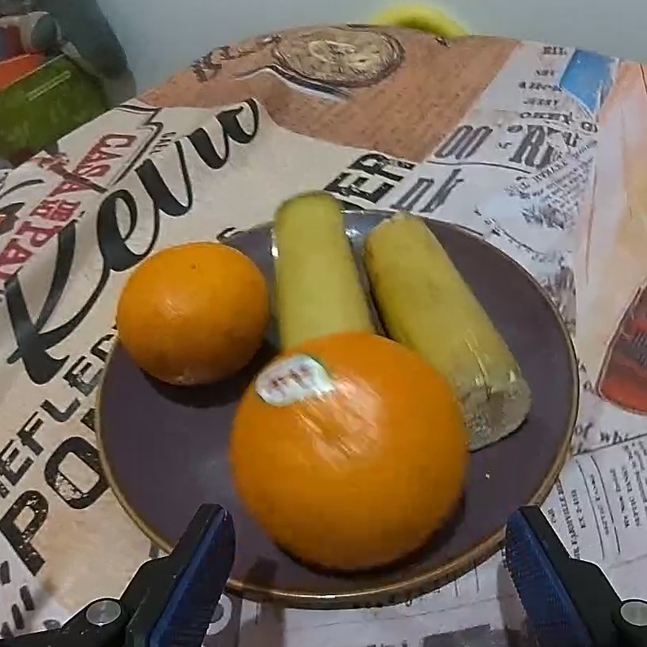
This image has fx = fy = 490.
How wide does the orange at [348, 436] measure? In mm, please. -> Something like 64 millimetres.
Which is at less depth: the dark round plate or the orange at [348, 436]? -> The orange is the nearer one.
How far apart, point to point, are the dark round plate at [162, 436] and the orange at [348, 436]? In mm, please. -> Close to 96 millimetres.
